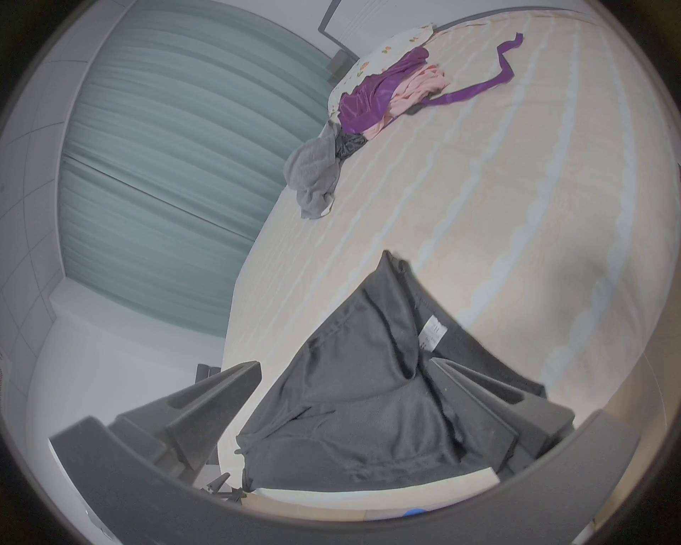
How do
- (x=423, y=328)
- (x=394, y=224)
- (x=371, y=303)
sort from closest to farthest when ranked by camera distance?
(x=423, y=328)
(x=371, y=303)
(x=394, y=224)

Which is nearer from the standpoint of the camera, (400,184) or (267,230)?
(400,184)

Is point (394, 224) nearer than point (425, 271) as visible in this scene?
No

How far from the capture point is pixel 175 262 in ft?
4.815

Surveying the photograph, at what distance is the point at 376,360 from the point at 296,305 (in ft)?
0.797

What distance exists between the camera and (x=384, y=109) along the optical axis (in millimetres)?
317

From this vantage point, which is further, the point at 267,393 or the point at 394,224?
the point at 267,393

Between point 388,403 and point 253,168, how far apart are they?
65.91 inches

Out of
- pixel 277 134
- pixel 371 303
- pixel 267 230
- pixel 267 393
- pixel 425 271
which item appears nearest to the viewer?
pixel 425 271

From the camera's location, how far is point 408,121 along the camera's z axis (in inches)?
11.36

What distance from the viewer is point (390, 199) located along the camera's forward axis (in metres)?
0.254

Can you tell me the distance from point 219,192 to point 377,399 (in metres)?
1.745

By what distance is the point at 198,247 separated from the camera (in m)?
1.487

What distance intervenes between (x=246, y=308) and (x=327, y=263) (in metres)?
0.620

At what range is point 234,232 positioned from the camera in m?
1.545

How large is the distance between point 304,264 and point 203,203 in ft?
4.998

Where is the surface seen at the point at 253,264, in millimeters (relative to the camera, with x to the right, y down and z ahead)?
(-495, -46, 997)

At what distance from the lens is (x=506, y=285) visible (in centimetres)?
11.1

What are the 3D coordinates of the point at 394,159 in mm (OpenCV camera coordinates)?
(94, -193, 278)

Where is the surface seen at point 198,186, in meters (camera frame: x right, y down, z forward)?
(-1.173, -0.716, 1.205)

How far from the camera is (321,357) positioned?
0.770 ft

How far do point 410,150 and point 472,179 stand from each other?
0.141 meters

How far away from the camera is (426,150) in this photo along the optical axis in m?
0.224
